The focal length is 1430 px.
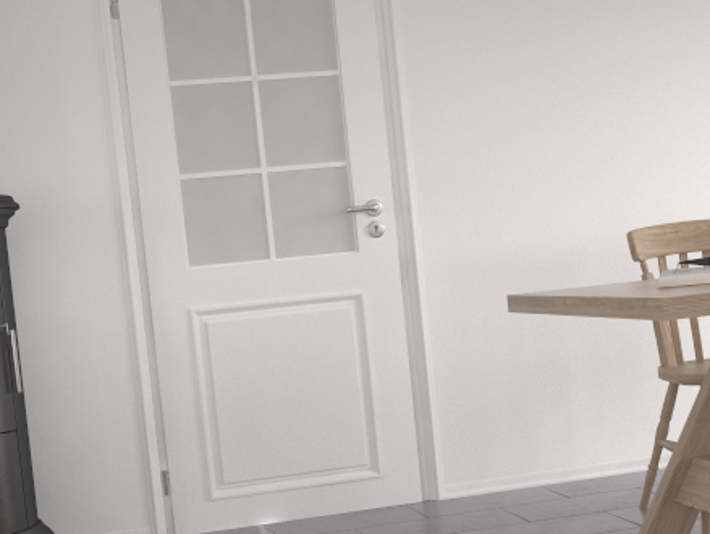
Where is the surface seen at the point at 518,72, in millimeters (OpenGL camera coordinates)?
(586, 697, -5166)

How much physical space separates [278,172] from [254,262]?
33 cm

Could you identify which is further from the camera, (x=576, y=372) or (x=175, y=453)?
(x=576, y=372)

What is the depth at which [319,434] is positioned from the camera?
4.99m

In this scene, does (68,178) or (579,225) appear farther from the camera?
(579,225)

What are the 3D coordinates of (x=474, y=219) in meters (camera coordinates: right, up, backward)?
(0.43, 0.17, -5.12)

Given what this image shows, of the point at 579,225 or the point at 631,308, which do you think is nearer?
the point at 631,308

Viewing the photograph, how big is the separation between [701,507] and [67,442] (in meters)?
2.14

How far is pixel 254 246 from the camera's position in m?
4.98

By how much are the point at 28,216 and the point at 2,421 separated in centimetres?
83

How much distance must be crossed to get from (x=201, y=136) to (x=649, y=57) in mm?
1672

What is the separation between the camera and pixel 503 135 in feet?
16.9

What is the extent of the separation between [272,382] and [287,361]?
9cm

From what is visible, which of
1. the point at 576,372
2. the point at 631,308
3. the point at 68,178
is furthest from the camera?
the point at 576,372

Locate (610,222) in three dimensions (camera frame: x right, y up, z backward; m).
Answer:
(0.93, 0.16, -5.24)

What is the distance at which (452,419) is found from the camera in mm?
5096

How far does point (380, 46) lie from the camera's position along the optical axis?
508 cm

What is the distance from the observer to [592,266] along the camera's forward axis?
5221mm

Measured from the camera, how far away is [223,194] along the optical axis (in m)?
4.95

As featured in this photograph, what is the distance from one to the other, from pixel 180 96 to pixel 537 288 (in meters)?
1.44

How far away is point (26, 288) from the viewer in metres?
4.78

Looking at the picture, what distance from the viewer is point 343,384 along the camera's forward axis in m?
5.01

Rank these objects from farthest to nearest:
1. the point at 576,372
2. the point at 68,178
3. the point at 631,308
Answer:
the point at 576,372 > the point at 68,178 > the point at 631,308
